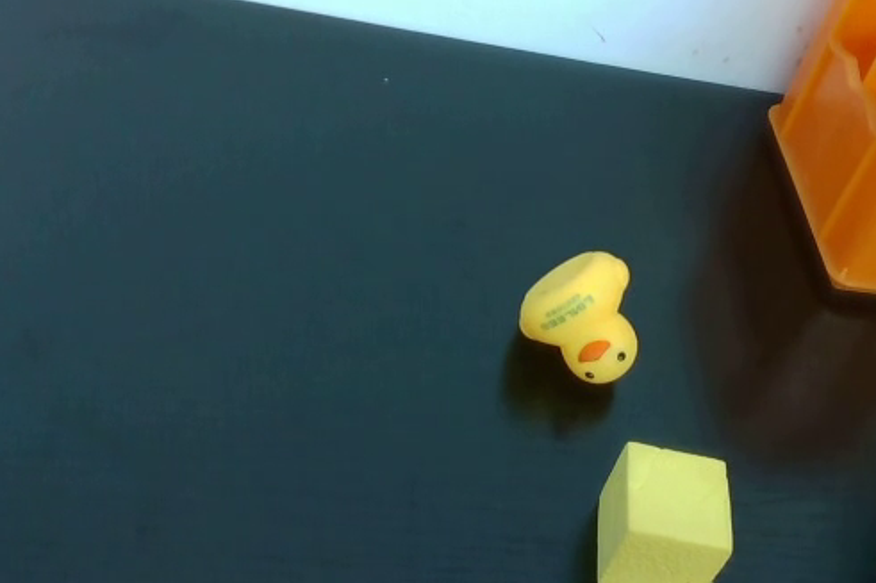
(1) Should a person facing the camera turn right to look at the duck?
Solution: No
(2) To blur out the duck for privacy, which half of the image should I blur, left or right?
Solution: Right
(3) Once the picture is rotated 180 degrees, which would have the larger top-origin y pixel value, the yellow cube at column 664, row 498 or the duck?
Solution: The duck
